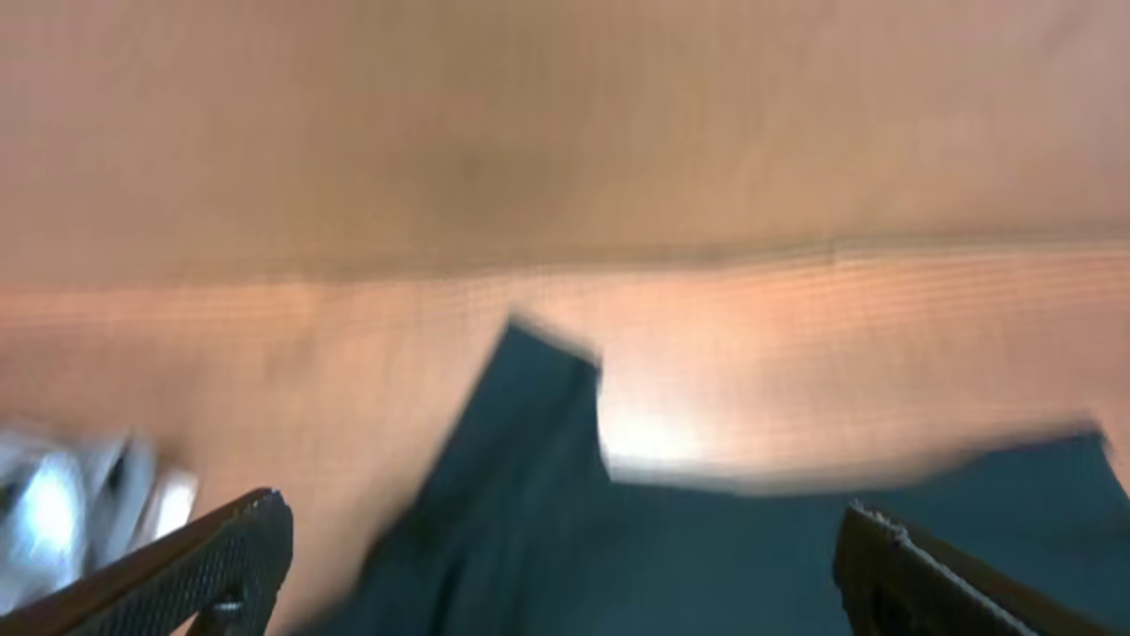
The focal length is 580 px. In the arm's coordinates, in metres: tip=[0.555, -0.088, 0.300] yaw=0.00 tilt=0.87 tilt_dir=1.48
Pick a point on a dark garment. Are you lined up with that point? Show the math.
Dark garment: pixel (535, 548)
Going straight down, the gripper lands at: (514, 555)
Gap right in the image ≈ 0.014 m
Gap up in the image ≈ 0.004 m
Image right, in the arm's axes = (cos(yaw), sin(yaw)) = (cos(0.00), sin(0.00)) = (1.000, 0.000)
Image up, in the arm's axes = (-sin(yaw), cos(yaw)) = (0.000, 1.000)
Move = gap right × image right + gap up × image up = 0.014 × (1.000, 0.000) + 0.004 × (0.000, 1.000) = (0.014, 0.004) m
New position = tip + move = (0.555, -0.088) + (0.014, 0.004) = (0.569, -0.084) m
Distance to move = √(0.014² + 0.004²) = 0.015 m
Lined up (within 0.02 m)? 0.015 < 0.02, so yes
